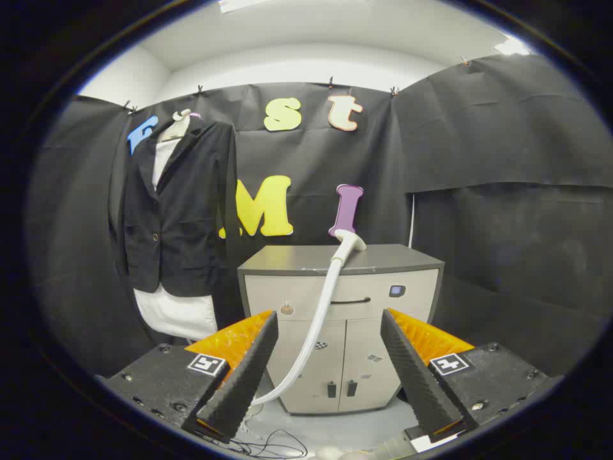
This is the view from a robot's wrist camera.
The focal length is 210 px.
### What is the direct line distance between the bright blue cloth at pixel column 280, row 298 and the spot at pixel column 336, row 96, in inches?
Can't see any bright blue cloth

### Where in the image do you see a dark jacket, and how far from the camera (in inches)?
column 177, row 211, 20.1 inches

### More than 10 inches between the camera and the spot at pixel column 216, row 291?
Yep

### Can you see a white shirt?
Yep

